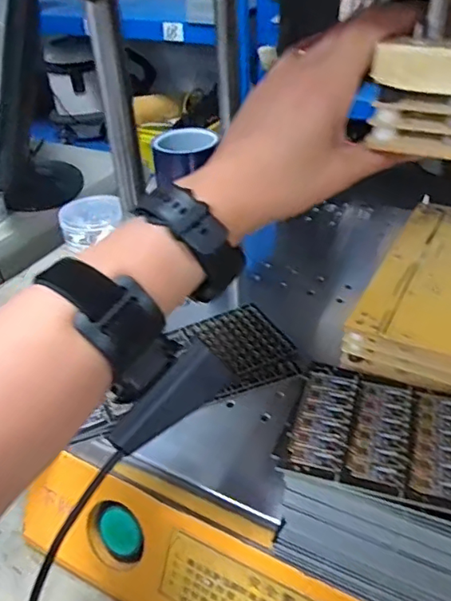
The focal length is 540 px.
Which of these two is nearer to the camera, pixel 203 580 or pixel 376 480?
pixel 376 480

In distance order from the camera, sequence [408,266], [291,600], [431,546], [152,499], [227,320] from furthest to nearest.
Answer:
1. [227,320]
2. [408,266]
3. [152,499]
4. [291,600]
5. [431,546]

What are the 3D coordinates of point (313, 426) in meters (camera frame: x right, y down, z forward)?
(0.047, 0.068, 0.291)

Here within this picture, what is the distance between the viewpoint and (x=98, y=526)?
0.386 metres

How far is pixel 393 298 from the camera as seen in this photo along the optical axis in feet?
1.240

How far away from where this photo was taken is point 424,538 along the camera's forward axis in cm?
25.9

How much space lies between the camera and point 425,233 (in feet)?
1.453

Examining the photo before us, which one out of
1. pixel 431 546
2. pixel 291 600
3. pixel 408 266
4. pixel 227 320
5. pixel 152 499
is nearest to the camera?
pixel 431 546

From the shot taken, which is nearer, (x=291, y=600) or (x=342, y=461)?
(x=342, y=461)

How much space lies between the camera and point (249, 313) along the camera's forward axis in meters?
0.506

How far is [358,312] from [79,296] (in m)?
0.199

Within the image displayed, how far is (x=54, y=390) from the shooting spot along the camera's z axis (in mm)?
233

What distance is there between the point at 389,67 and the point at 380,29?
0.057 ft

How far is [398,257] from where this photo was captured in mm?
416

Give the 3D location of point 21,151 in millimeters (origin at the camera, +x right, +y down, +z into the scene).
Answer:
(-315, -230, 832)

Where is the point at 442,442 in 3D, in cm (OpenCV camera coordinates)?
(11.1, 7.3, 27.9)

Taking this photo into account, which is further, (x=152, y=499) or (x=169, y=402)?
(x=152, y=499)

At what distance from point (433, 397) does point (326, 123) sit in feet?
0.527

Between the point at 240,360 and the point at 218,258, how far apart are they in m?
0.178

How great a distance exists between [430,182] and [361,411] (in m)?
0.558

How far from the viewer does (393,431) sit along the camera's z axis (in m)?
0.288

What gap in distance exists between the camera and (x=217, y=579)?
0.339 meters

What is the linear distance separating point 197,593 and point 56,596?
0.115 metres
